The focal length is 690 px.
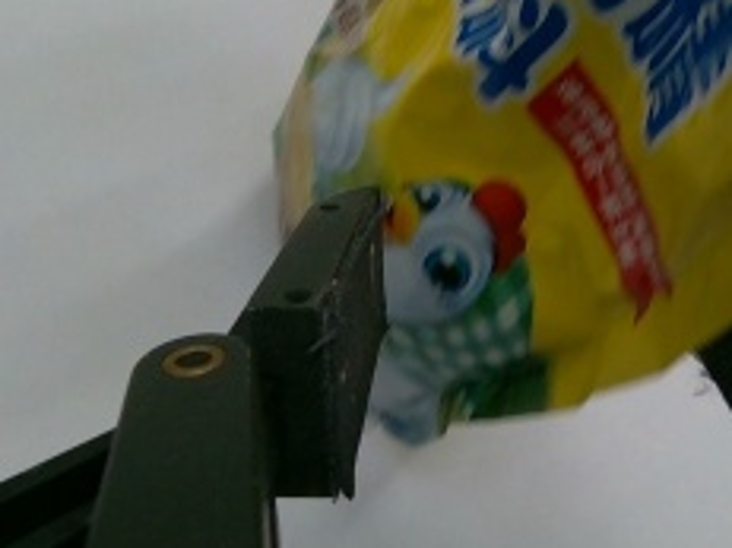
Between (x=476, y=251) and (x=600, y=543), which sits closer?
(x=476, y=251)

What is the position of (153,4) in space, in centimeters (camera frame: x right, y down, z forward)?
(-7.1, -9.2, 24.0)

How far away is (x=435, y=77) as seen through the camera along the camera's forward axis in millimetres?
101

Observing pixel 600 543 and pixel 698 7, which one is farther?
pixel 600 543

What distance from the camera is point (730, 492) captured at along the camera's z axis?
0.214 m

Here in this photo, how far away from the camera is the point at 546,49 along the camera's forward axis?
92 millimetres

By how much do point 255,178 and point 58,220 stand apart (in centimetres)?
5.5

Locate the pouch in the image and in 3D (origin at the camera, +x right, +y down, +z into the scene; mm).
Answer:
(654, 90), at (41, -26, 93)

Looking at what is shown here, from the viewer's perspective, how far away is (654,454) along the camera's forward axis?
214 mm

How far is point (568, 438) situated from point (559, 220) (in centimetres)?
11.9

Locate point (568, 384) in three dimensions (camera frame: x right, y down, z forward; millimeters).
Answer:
(36, 20, 120)

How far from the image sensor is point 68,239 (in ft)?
0.669

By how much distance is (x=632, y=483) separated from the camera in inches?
8.23

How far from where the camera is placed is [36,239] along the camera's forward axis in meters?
0.202

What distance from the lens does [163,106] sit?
0.226 m

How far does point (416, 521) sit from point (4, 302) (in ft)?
0.403

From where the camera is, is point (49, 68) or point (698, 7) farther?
point (49, 68)

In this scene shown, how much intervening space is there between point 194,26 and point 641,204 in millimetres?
189
